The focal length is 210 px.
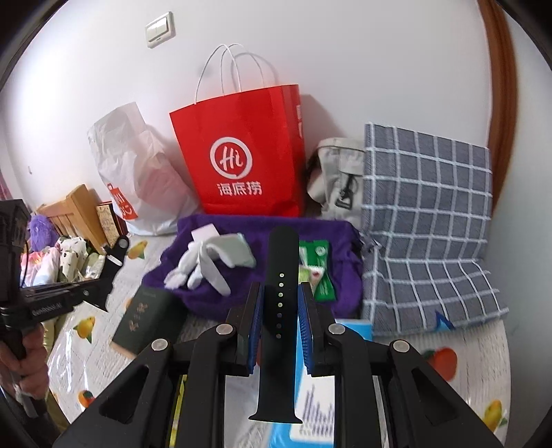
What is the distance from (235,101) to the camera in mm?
295

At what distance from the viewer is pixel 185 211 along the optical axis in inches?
18.24

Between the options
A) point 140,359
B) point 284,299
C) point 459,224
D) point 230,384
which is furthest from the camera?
point 459,224

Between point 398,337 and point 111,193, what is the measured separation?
61.8 cm

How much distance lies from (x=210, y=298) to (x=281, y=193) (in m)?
0.226

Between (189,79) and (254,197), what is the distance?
339 mm

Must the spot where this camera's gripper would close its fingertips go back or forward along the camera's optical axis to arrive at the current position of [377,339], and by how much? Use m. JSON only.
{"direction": "forward", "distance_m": 0.107}

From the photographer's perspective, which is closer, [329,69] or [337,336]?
[337,336]

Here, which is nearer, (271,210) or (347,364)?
(347,364)

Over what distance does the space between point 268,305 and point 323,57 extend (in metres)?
0.445

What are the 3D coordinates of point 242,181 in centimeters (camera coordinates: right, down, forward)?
(-7.4, -10.2, 39.5)

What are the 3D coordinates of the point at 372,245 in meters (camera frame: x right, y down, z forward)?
(0.140, 0.017, 0.304)

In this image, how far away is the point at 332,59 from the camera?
305 millimetres

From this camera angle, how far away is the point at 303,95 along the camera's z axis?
0.368 meters

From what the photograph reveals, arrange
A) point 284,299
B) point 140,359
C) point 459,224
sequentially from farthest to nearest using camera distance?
point 459,224 → point 284,299 → point 140,359

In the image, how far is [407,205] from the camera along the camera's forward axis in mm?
278

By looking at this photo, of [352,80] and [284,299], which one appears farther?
[352,80]

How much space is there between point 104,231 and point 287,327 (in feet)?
3.475

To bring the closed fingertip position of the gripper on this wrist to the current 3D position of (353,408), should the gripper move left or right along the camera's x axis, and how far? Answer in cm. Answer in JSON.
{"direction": "right", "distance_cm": 1.7}

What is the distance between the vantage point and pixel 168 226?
447mm

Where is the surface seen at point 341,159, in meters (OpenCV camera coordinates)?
(0.105, -0.129, 0.340)

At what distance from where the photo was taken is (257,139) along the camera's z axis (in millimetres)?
332

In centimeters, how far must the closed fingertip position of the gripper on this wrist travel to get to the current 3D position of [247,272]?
23.6

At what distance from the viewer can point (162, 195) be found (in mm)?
408

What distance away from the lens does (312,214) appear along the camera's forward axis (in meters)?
0.462

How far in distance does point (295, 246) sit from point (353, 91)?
0.387 m

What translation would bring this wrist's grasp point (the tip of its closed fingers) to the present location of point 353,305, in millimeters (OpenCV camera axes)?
(92, 54, 121)
